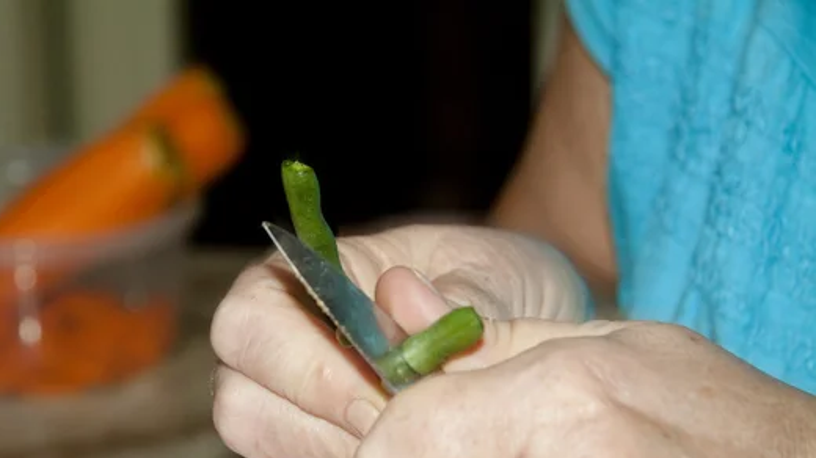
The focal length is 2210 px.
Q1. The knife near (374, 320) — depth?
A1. about 49.7 centimeters

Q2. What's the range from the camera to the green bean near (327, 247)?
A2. about 51.8 centimeters

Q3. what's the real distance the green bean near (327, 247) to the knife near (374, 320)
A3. about 2.9 centimeters

